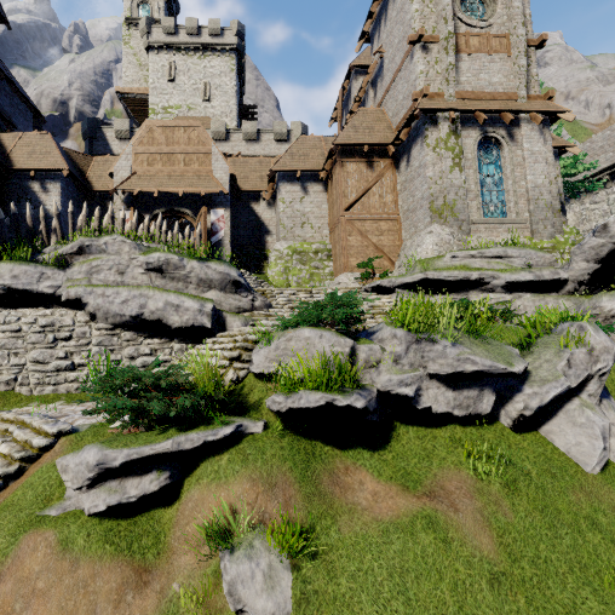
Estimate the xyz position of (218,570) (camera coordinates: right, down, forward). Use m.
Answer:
(-1.30, 3.79, 5.62)

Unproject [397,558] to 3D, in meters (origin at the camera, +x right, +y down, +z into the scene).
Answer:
(1.32, 3.72, 5.96)

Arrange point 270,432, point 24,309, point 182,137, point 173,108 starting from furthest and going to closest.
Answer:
point 173,108 > point 182,137 > point 24,309 > point 270,432

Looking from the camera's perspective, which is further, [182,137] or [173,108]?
[173,108]

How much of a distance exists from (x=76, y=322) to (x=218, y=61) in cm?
4251

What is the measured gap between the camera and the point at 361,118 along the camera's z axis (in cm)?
2109

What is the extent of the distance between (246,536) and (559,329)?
26.2 feet

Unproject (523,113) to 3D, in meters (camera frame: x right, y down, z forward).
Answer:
(9.57, -8.69, 17.68)

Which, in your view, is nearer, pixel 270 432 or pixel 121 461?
pixel 121 461

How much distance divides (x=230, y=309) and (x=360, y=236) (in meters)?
8.39

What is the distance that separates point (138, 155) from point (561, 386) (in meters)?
22.1

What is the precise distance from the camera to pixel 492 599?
5702 mm

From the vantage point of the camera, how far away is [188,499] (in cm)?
627

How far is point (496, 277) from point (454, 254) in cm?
173

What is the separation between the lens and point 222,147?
36.7 meters

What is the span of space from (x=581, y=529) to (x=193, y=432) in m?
6.51

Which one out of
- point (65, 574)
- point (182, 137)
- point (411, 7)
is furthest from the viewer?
point (182, 137)

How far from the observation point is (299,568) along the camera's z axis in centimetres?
575

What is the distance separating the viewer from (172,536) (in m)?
5.97

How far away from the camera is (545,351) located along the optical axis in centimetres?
866

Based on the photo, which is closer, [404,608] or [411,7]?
[404,608]

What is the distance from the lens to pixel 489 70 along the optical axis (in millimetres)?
17967

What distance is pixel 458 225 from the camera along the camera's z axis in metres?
16.8
